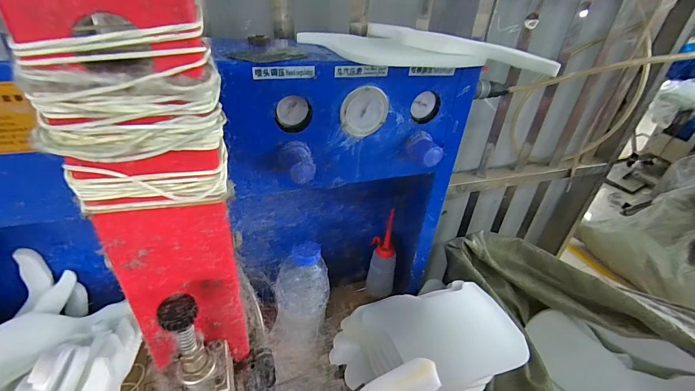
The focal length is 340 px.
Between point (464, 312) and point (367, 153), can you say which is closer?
point (367, 153)

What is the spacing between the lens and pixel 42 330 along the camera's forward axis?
0.414m

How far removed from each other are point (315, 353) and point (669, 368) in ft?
2.188

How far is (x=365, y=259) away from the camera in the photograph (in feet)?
2.167

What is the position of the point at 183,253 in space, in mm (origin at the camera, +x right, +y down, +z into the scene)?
(-87, 30, 181)

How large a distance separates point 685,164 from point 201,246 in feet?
7.961

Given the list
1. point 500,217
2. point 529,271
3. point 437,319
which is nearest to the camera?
point 437,319

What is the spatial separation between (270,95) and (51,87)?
9.20 inches

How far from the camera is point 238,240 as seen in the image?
553 mm

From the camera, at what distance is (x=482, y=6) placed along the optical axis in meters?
0.512

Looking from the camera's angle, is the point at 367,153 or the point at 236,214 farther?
the point at 236,214

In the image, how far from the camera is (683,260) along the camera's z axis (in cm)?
148.4

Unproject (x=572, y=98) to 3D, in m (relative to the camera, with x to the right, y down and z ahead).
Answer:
(0.468, -0.202, 0.713)

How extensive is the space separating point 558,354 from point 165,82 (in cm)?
85.2

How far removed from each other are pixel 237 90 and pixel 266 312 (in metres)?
0.408

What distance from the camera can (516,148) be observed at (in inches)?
28.80

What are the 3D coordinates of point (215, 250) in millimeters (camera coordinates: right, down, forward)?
(-72, 30, 186)

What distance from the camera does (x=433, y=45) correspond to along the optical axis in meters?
0.380

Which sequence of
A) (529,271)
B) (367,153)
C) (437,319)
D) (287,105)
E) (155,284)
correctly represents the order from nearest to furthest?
(155,284) < (287,105) < (367,153) < (437,319) < (529,271)

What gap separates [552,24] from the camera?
1.995ft

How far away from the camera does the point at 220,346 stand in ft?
0.727

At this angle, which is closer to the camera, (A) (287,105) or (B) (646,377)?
(A) (287,105)

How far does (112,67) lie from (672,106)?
114.19 inches
